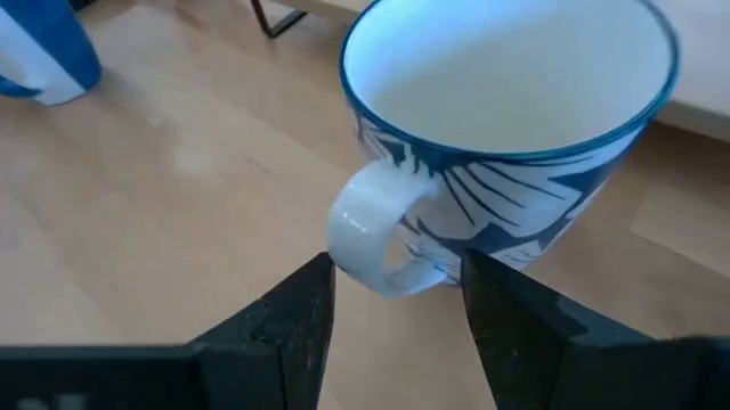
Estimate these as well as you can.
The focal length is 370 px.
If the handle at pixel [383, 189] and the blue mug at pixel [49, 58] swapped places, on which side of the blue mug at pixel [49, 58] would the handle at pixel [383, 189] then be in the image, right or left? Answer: Left.
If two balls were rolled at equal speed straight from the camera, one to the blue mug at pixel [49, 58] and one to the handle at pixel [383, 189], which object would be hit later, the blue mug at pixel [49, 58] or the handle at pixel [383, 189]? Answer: The blue mug.
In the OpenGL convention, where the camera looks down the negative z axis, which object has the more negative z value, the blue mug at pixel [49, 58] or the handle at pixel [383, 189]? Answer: The blue mug.
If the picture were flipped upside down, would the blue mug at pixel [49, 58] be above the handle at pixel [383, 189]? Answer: No.
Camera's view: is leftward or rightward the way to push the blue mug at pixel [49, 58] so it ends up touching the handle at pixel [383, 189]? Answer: Rightward.
